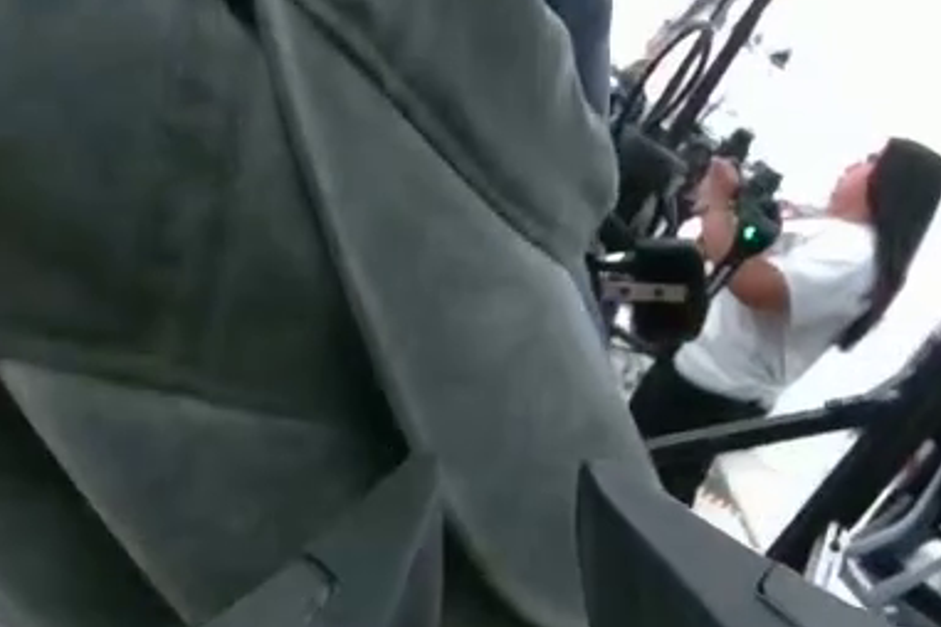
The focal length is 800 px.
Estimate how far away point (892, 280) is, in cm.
195.1
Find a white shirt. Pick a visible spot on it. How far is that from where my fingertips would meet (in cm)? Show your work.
Where the fingertips would meet: pixel (512, 507), depth ≈ 11.0 cm
White shirt: pixel (754, 351), depth ≈ 205.7 cm
Ahead = object depth - fingertip depth = 205.7 - 11.0 = 194.7 cm
Right of the fingertips ≈ 80.6 cm
Down from the fingertips ≈ -6.0 cm
Distance = sqrt(ahead^2 + right^2 + down^2) = sqrt(194.7^2 + 80.6^2 + (-6.0)^2) = 210.8 cm
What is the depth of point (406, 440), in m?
0.125
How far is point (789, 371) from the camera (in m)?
2.091
